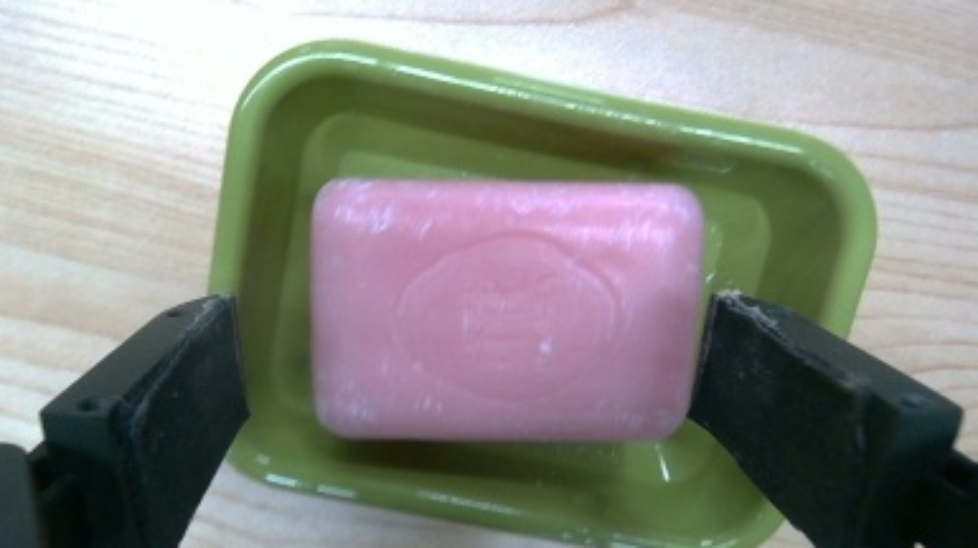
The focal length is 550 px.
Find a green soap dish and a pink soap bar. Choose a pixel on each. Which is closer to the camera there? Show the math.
Green soap dish: at (361, 110), depth ≈ 11.7 cm
Pink soap bar: at (509, 290), depth ≈ 9.7 cm
Depths: 9.7 < 11.7
Closer to the camera: pink soap bar
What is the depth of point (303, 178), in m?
0.12
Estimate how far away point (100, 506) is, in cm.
6.1
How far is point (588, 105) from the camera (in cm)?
9.9
